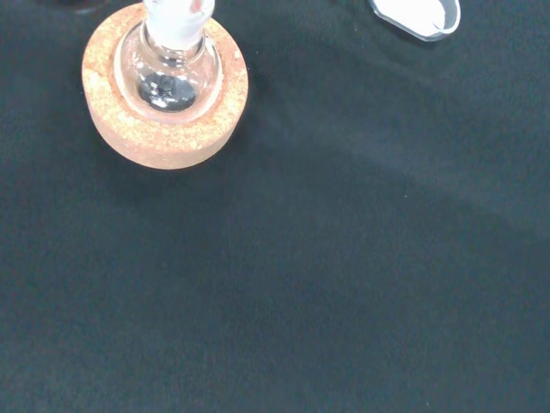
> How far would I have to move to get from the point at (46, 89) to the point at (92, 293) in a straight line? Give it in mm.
105 millimetres
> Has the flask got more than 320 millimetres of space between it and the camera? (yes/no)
no
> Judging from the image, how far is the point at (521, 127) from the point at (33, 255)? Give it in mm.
293 millimetres
